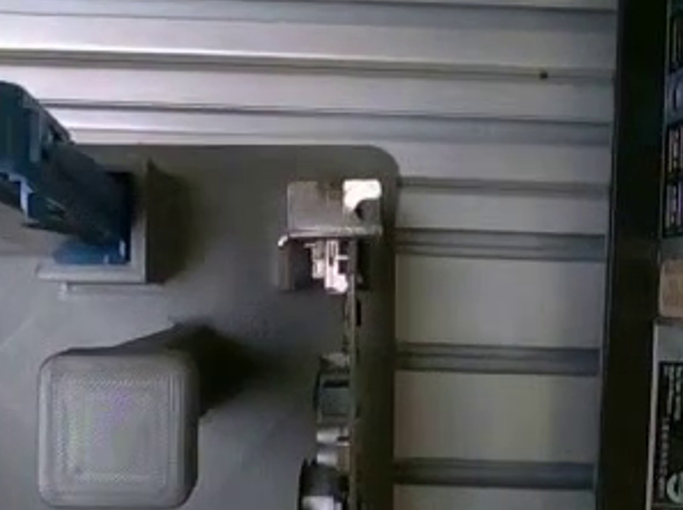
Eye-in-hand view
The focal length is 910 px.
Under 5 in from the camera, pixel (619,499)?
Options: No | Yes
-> No
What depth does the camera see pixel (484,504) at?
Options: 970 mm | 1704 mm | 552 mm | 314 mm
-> 314 mm
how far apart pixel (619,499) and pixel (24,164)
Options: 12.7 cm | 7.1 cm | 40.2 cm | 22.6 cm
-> 22.6 cm
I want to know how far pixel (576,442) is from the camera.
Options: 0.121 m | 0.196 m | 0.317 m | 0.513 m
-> 0.317 m
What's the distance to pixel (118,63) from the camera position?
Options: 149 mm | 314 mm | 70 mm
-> 314 mm
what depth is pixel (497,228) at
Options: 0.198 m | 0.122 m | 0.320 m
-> 0.320 m
